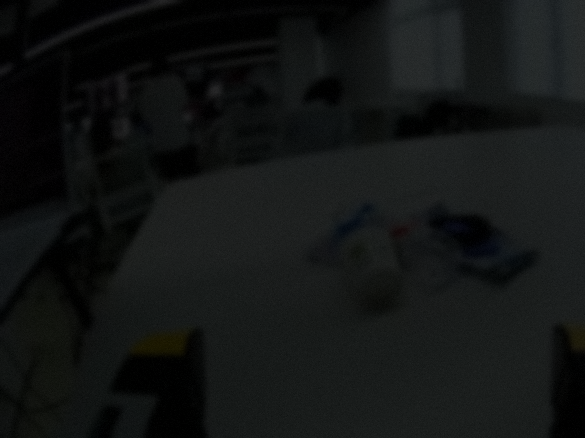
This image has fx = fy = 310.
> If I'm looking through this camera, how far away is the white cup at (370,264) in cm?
32.7
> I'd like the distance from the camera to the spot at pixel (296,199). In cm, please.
71.9
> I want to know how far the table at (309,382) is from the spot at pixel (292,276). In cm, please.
18.3
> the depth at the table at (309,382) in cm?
25.9
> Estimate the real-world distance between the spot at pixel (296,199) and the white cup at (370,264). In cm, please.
41.1
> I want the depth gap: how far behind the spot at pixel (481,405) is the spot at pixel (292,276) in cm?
24.3
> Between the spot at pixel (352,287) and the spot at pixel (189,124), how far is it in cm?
319.7
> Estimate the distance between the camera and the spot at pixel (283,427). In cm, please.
21.7
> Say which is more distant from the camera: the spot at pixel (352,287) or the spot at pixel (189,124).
spot at pixel (189,124)
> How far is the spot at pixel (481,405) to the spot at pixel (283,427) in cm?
16.5
